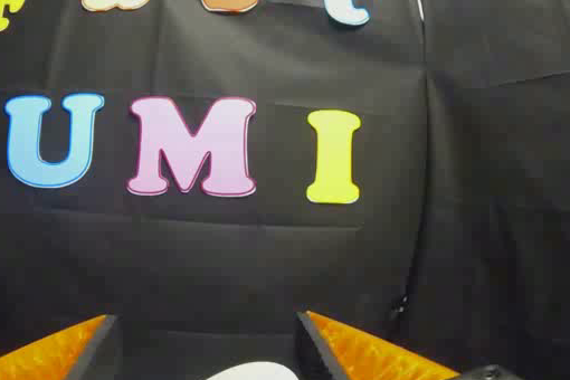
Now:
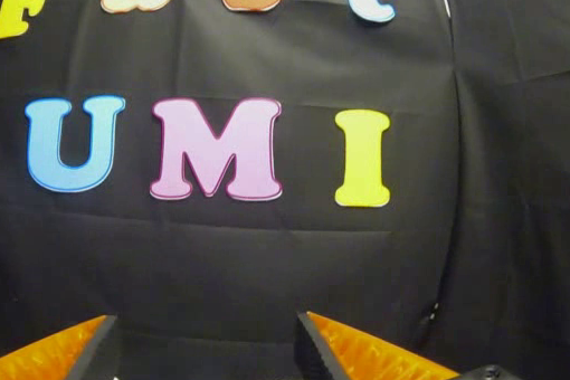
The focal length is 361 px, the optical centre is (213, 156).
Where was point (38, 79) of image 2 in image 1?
[18, 76]
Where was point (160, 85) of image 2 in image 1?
[138, 83]
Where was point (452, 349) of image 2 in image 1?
[422, 341]
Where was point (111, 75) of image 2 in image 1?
[90, 73]
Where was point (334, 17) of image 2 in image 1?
[310, 19]
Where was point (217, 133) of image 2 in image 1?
[193, 131]
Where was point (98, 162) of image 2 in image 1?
[77, 159]
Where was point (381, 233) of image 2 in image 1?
[350, 229]
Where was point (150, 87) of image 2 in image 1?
[128, 85]
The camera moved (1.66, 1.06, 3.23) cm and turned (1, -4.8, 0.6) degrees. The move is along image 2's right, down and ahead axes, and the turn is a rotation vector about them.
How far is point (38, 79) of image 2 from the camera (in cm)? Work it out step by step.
In image 1: (18, 76)
Lens distortion: too large to triangulate
Depth ~ 102.8 cm
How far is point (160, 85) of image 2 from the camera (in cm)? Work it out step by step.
In image 1: (138, 83)
Lens distortion: too large to triangulate
Depth ~ 101.1 cm
